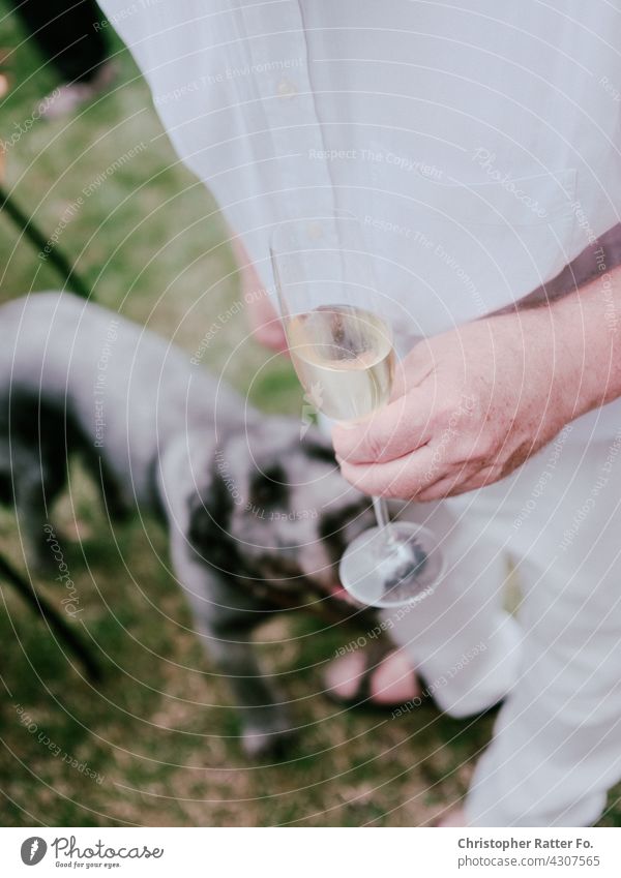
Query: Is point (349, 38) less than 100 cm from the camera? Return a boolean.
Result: true
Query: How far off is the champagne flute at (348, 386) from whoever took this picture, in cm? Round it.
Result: 64 cm
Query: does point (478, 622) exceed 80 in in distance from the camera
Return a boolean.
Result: false
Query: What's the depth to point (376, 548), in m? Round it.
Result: 0.80 m
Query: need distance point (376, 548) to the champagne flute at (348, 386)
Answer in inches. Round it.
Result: 7 in
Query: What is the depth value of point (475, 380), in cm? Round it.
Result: 65 cm
